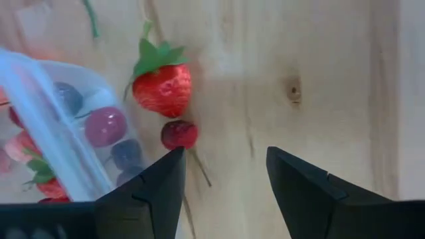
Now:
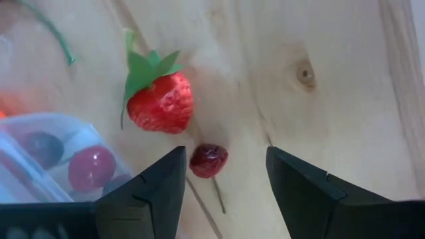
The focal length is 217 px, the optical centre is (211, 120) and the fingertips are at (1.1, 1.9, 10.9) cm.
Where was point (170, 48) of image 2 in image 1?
[181, 43]
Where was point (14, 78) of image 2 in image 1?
[48, 38]
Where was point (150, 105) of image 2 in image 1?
[151, 87]
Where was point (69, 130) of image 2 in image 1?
[92, 87]
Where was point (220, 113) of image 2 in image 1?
[212, 108]
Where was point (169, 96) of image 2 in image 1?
[169, 83]
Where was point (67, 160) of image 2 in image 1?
[84, 116]
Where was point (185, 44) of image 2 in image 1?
[195, 41]
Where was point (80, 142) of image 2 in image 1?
[98, 101]
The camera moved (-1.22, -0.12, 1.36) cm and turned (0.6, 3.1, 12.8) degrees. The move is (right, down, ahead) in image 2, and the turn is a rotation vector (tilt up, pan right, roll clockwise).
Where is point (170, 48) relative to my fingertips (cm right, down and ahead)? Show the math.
Match in image 1: (181, 43)
Lens distortion: small
Corrected for the turn = (181, 43) rotated by (-0.6, -3.1, -12.8) degrees = (153, 55)
Shift in x = 153 - 170 = -17 px
Pixels from centre = 153 - 211 = -58 px
Depth = (focal length · move right - pixels from centre · move ahead) / shift = (217 · (-1.22) - (-58) · 1.36) / (-17) = (-264.74 - (-78.88)) / (-17) = -185.86 / (-17) = 10.9 cm
Right of the camera = (x - centre x) · depth / focal length = (170 - 211) · 10.9 / 217 = -2.1 cm
Down from the camera = (y - centre y) · depth / focal length = (48 - 120) · 10.9 / 217 = -3.6 cm
Offset = (right, down, depth) - fingertips = (-2.1, -3.6, 10.9) - (1.1, 1.9, 10.9) = (-3.2, -5.5, 0.0) cm
Between the fingers? no
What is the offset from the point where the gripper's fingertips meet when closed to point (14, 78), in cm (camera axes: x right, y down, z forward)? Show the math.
Match in image 1: (48, 38)
Lens distortion: small
Corrected for the turn = (48, 38) rotated by (-0.6, -3.1, -12.8) degrees = (15, 78)
Shift in x = 15 - 14 = 1 px, too small to triangulate
Estimated depth ≈ 12.8 cm
Right of the camera ≈ -11.8 cm
Down from the camera ≈ -2.5 cm
Offset = (right, down, depth) - fingertips = (-11.8, -2.5, 12.8) - (1.1, 1.9, 10.9) = (-12.9, -4.4, 1.9) cm
Between the fingers? no
